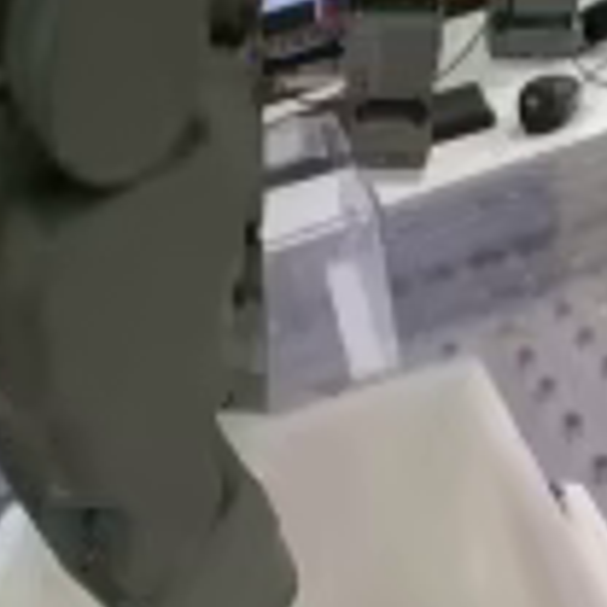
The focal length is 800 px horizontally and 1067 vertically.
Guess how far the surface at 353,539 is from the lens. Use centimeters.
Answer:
It's roughly 17.8 cm from the lens.
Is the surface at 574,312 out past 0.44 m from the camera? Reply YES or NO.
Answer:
NO
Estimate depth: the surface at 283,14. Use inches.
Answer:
Maybe 42.7 in.
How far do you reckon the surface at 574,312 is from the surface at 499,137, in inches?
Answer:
Close to 21.9 in.
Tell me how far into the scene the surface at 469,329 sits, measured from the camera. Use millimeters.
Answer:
337 mm.
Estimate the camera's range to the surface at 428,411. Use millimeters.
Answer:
Its depth is about 170 mm.
